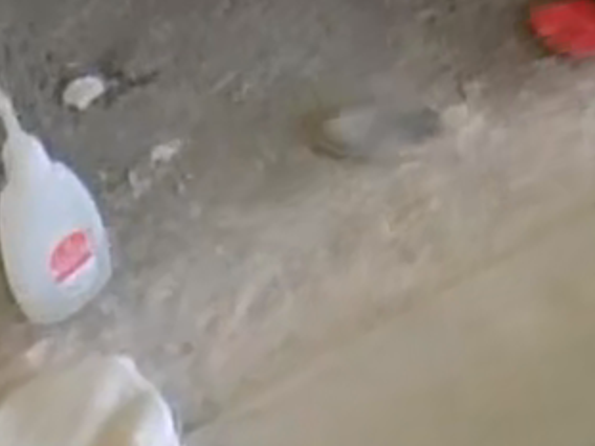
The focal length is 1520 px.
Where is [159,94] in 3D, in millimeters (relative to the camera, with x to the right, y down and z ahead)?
(-64, -60, 709)

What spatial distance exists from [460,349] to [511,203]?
0.087 meters

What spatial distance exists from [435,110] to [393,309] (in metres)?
0.124

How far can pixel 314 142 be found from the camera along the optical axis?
2.199 feet

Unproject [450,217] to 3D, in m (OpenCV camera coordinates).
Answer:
(0.064, -0.002, 0.626)

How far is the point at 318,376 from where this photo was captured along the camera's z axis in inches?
22.33

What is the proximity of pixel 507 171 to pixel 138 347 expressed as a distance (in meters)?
0.175

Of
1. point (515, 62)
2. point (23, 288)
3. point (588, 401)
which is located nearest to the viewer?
point (588, 401)

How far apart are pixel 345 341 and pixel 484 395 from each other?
0.203 ft

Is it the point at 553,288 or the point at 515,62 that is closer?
the point at 553,288

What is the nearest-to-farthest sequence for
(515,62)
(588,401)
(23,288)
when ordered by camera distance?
(588,401), (23,288), (515,62)

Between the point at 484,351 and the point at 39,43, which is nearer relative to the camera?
the point at 484,351

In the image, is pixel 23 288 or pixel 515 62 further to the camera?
pixel 515 62

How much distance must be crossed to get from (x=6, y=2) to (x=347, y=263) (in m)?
0.256

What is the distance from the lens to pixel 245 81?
70.8 cm

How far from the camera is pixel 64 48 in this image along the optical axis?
739mm

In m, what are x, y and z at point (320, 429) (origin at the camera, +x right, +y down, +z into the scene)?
(0.008, 0.075, 0.548)

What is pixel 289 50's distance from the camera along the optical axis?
0.723m

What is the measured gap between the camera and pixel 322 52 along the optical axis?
2.362 feet

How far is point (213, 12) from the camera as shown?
0.751m

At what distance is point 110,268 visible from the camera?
0.620m

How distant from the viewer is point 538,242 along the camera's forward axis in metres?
0.605

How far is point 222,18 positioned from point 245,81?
0.053 metres
